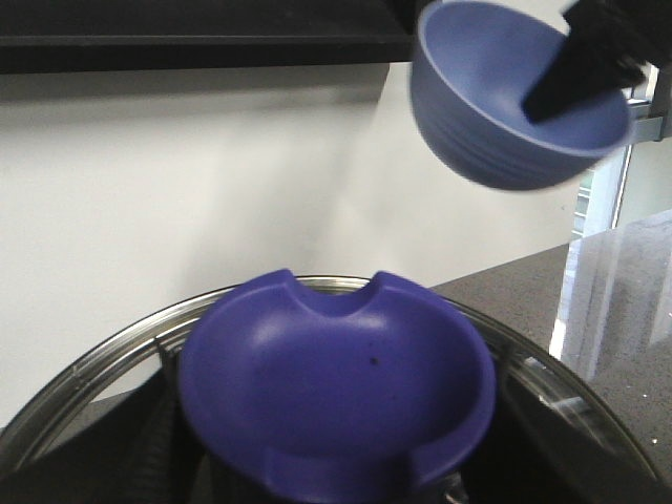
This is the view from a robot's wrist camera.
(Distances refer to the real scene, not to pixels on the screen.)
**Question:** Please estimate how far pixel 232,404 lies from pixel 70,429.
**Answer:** 0.17 m.

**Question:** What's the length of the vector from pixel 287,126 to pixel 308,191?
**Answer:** 0.07 m.

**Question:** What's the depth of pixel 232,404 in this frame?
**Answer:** 0.09 m.

